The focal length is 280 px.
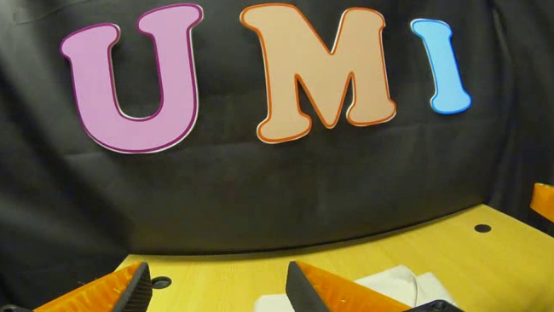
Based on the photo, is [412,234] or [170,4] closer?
[170,4]

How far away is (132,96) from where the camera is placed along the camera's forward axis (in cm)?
49.3

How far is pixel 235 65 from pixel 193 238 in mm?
464

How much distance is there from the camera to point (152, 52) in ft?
1.557

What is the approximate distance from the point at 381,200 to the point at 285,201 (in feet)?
0.845

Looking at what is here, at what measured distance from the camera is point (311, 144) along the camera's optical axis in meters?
0.579

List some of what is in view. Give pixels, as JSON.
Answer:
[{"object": "table", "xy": [493, 262]}]

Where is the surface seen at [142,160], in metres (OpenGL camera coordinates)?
(-0.277, -0.013, -0.516)

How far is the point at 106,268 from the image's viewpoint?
1.980ft

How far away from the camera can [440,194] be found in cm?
69.7

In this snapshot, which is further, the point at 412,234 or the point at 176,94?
the point at 412,234

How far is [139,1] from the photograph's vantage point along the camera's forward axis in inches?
17.12

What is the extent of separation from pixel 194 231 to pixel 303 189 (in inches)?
10.99

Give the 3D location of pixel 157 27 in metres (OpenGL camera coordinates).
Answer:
(-0.224, 0.290, -0.444)

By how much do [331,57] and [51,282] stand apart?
103.4 cm

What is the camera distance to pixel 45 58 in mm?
414

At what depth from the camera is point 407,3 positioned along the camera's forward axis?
560 mm

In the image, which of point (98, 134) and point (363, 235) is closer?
point (98, 134)
